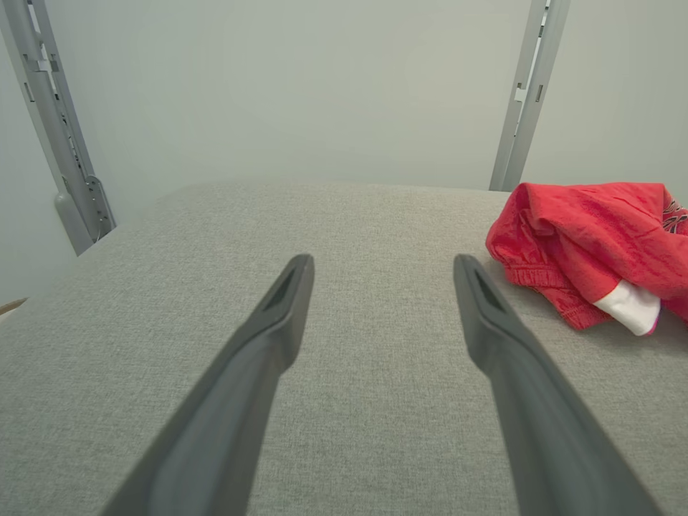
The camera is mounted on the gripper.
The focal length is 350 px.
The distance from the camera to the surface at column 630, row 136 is 73 centimetres.
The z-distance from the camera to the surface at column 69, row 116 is 79 centimetres.
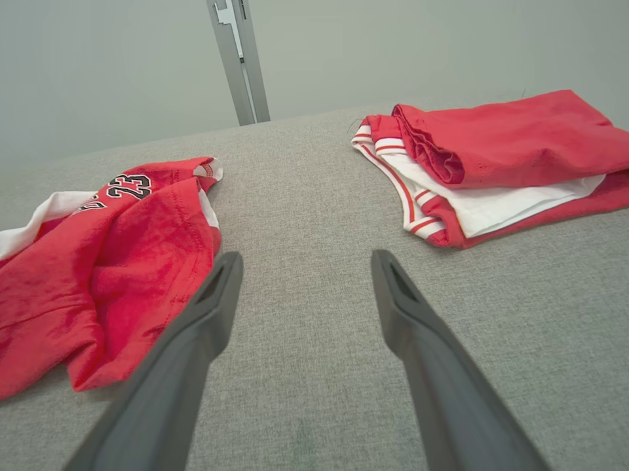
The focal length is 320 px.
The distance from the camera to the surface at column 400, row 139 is 30 centimetres.
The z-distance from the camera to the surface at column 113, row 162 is 40 centimetres.
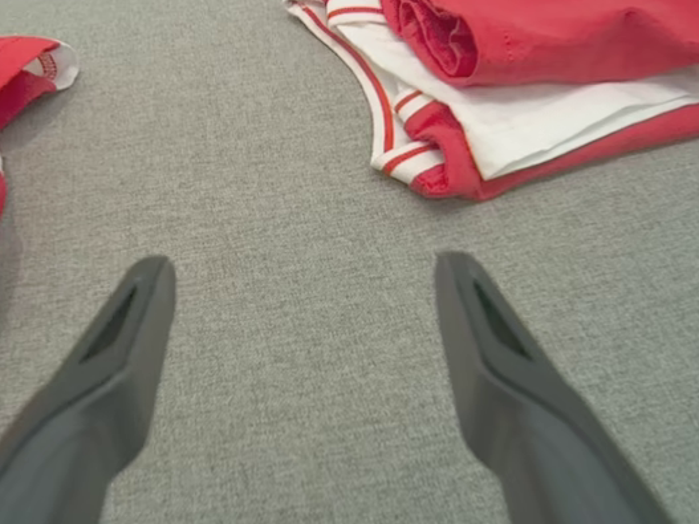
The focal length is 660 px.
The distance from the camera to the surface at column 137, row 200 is 24 centimetres.
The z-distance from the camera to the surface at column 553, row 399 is 8 centimetres.
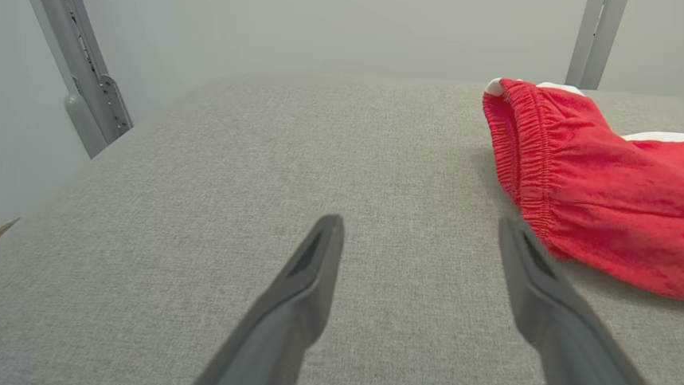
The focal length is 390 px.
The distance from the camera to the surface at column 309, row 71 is 83 centimetres.
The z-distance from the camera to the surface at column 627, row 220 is 18 centimetres.
